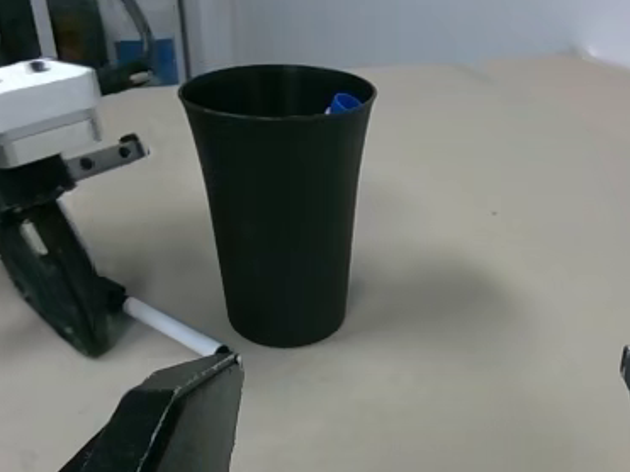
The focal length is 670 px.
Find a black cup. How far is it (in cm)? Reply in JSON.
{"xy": [303, 185], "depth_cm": 25.0}
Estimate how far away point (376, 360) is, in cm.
29.3
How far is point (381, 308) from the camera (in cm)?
32.6
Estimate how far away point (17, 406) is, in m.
0.26
